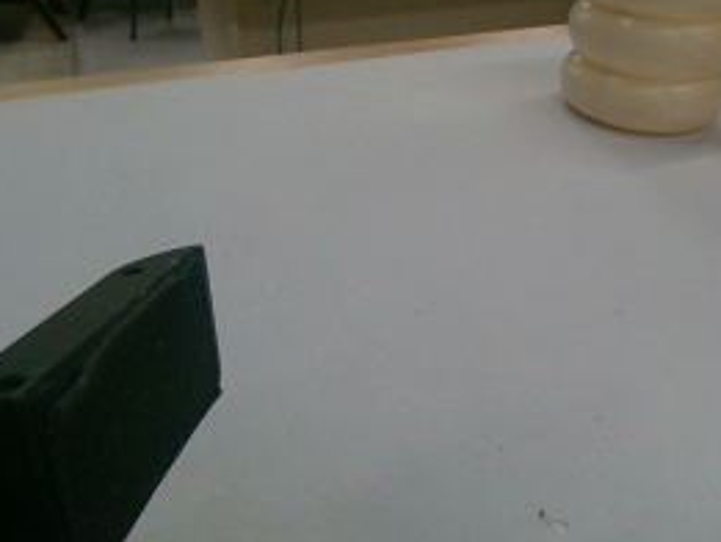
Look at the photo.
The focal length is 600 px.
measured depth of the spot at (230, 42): 5.2 feet
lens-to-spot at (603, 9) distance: 1.0 feet
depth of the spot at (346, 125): 1.2 feet
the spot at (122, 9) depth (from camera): 11.2 feet
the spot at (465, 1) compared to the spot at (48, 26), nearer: the spot at (465, 1)
